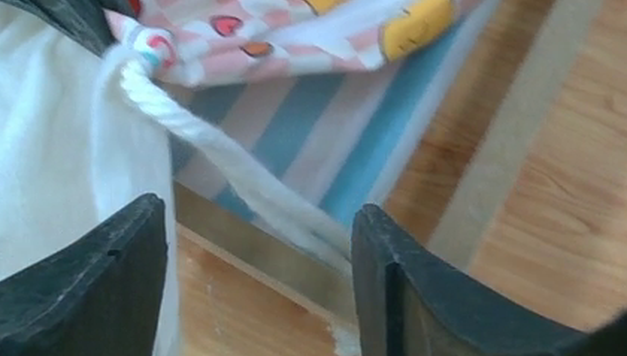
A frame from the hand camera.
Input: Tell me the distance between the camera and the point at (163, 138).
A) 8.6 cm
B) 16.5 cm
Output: B
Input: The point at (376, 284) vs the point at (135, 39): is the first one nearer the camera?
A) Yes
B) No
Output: A
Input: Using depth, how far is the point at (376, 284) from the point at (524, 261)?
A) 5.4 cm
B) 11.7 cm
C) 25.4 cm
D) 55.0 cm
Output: C
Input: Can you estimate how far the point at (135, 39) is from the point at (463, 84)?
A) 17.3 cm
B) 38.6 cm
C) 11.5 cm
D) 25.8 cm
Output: D
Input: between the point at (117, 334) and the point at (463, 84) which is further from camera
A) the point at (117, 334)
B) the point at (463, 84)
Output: B
